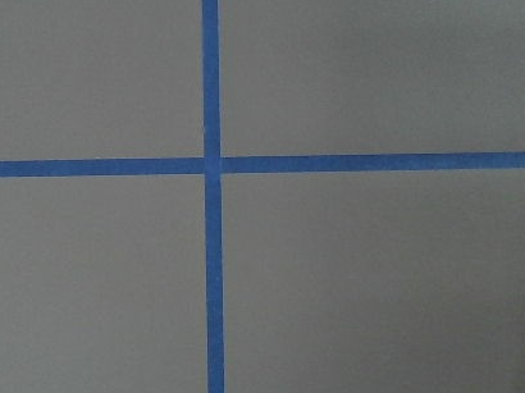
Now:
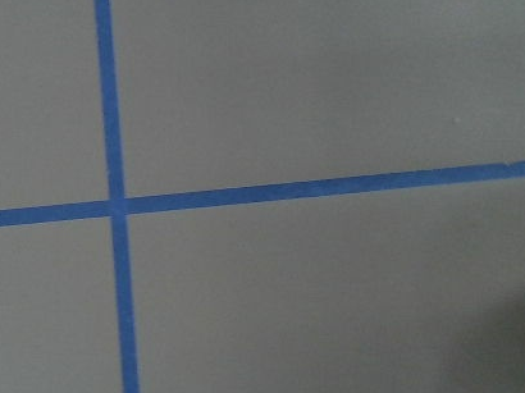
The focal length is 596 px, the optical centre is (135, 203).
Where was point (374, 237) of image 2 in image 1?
[468, 215]
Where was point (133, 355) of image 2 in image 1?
[217, 314]
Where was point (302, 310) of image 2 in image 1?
[390, 282]
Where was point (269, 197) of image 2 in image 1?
[365, 167]
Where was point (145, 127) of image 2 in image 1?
[245, 87]
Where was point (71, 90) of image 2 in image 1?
[173, 44]
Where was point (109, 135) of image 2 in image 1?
[208, 92]
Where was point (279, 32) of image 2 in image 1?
[389, 1]
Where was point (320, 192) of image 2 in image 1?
[417, 166]
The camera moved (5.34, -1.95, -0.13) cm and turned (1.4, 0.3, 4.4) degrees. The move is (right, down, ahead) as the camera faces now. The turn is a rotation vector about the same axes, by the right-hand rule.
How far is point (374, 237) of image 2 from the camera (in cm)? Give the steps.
Match in image 1: (468, 215)
Lens distortion: small
With the camera's turn undone = (468, 215) rotated by (-1.4, -0.3, -4.4) degrees = (465, 204)
Shift in x = 465 - 374 = 91 px
Pixels from centre = 465 - 135 = 330 px
Depth = (focal length * move right - pixels from centre * move ahead) / shift = (596 * 5.34 - 330 * (-0.13)) / 91 = (3182.64 - (-42.9)) / 91 = 3225.54 / 91 = 35.4 cm
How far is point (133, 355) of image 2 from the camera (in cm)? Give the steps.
Match in image 1: (217, 314)
Lens distortion: small
With the camera's turn undone = (217, 314) rotated by (-1.4, -0.3, -4.4) degrees = (223, 322)
Shift in x = 223 - 133 = 90 px
Pixels from centre = 223 - 135 = 88 px
Depth = (focal length * move right - pixels from centre * move ahead) / shift = (596 * 5.34 - 88 * (-0.13)) / 90 = (3182.64 - (-11.44)) / 90 = 3194.08 / 90 = 35.5 cm
